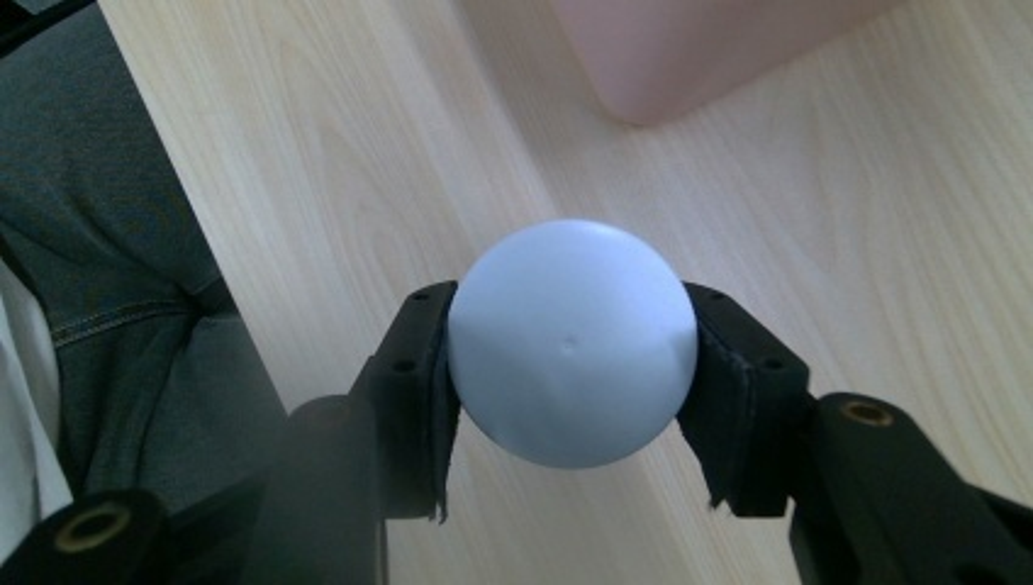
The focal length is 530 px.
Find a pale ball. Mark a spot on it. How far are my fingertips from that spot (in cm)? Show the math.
Where the fingertips would meet: pixel (557, 323), depth ~ 11.2 cm
Pale ball: pixel (573, 359), depth ~ 8.1 cm
Ahead = object depth - fingertip depth = 8.1 - 11.2 = -3.1 cm
Right of the fingertips ~ 0.0 cm
Down from the fingertips ~ 0.4 cm
Distance = sqrt(ahead**2 + right**2 + down**2) = sqrt((-3.1)**2 + 0.0**2 + 0.4**2) = 3.1 cm
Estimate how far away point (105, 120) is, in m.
0.304
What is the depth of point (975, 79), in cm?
20.8
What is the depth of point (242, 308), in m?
0.237
